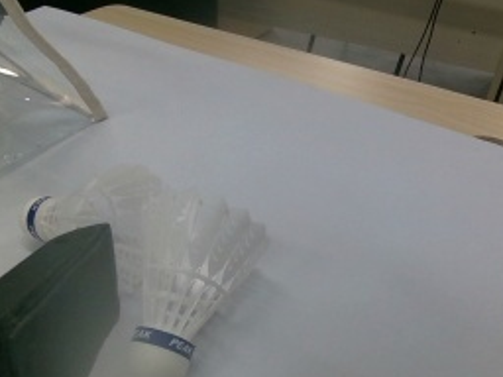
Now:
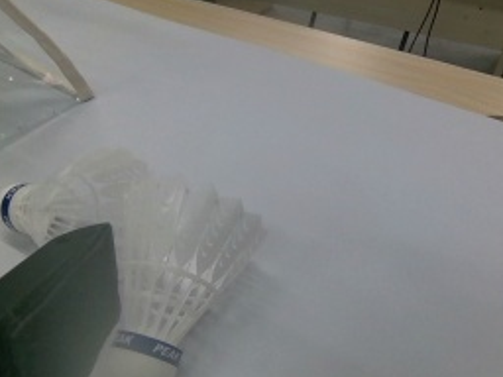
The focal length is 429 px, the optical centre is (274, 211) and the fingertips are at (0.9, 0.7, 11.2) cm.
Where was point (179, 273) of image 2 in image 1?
[193, 276]
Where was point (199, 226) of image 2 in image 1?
[211, 234]
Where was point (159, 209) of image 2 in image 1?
[175, 219]
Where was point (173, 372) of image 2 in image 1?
[186, 365]
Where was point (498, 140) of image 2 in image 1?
[485, 160]
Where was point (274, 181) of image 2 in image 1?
[277, 196]
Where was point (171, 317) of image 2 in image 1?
[185, 315]
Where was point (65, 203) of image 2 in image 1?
[85, 214]
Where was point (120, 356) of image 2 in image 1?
[139, 349]
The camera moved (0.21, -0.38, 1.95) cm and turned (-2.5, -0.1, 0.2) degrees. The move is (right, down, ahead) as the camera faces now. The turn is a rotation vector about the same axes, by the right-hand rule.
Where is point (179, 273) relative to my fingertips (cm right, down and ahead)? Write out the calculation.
In image 1: (193, 276)
Lens distortion: small
Corrected for the turn = (193, 276) rotated by (2.5, 0.1, -0.2) degrees = (194, 257)
Parallax in y = 257 − 273 = -16 px
Pixels from centre = 257 − 211 = 46 px
Depth = (focal length × move down − pixels from centre × move ahead) ÷ parallax = (429 × (-0.38) − 46 × 1.95) ÷ (-16) = (-163.02 − 89.7) ÷ (-16) = -252.72 ÷ (-16) = 15.8 cm
Right of the camera = (x − centre x) × depth ÷ focal length = (179 − 274) × 15.8 ÷ 429 = -3.5 cm
Down from the camera = (y − centre y) × depth ÷ focal length = (273 − 211) × 15.8 ÷ 429 = 2.3 cm
Offset = (right, down, depth) − fingertips = (-3.5, 2.3, 15.8) − (0.9, 0.7, 11.2) = (-4.4, 1.6, 4.6) cm
If I closed now, would that point be between the fingertips? no
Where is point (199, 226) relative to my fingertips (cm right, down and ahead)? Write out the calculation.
In image 1: (211, 234)
Lens distortion: small
Corrected for the turn = (211, 234) rotated by (2.5, 0.1, -0.2) degrees = (212, 215)
Parallax in x = 212 − 199 = 13 px
Pixels from centre = 212 − 274 = -62 px
Depth = (focal length × move right − pixels from centre × move ahead) ÷ parallax = (429 × 0.21 − (-62) × 1.95) ÷ 13 = (90.09 − (-120.9)) ÷ 13 = 210.99 ÷ 13 = 16.2 cm
Right of the camera = (x − centre x) × depth ÷ focal length = (199 − 274) × 16.2 ÷ 429 = -2.8 cm
Down from the camera = (y − centre y) × depth ÷ focal length = (226 − 211) × 16.2 ÷ 429 = 0.6 cm
Offset = (right, down, depth) − fingertips = (-2.8, 0.6, 16.2) − (0.9, 0.7, 11.2) = (-3.7, -0.1, 5.0) cm
If I closed now, would that point be between the fingertips? no
